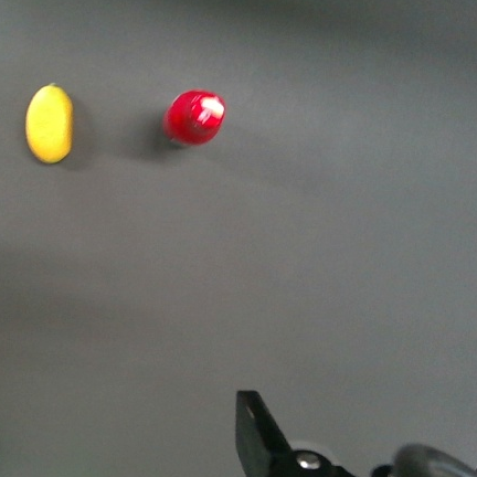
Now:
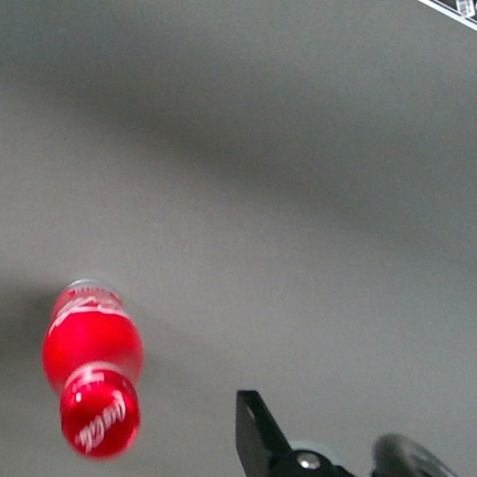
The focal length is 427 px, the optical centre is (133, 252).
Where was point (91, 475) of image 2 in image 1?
[193, 227]
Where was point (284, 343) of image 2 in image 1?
[312, 131]
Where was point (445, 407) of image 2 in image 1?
[437, 166]
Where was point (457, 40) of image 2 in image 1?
out of view
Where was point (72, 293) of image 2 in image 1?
[170, 107]
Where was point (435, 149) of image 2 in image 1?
out of view
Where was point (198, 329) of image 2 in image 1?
[251, 127]
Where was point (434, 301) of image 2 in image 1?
[426, 88]
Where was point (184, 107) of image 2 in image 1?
out of view
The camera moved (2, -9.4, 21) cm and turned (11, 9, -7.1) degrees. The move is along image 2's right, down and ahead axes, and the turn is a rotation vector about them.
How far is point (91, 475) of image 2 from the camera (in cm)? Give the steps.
Same point in image 1: (193, 227)
Lens distortion: small
With the camera's turn undone = (193, 227) rotated by (-11, -9, 7.1) degrees = (123, 313)
Disparity in y = 313 - 475 = -162 px
Pixels from centre = 313 - 252 = 61 px
Depth = (focal length · move down - pixels from centre · move ahead) / disparity = (427 · (-9.4) - 61 · 21) / (-162) = (-4013.8 - 1281) / (-162) = -5294.8 / (-162) = 32.7 cm
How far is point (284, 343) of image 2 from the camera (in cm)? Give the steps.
Same point in image 1: (312, 131)
Lens distortion: small
With the camera's turn undone = (312, 131) rotated by (-11, -9, 7.1) degrees = (241, 237)
Disparity in y = 237 - 343 = -106 px
Pixels from centre = 237 - 252 = -15 px
Depth = (focal length · move down - pixels from centre · move ahead) / disparity = (427 · (-9.4) - (-15) · 21) / (-106) = (-4013.8 - (-315)) / (-106) = -3698.8 / (-106) = 34.9 cm
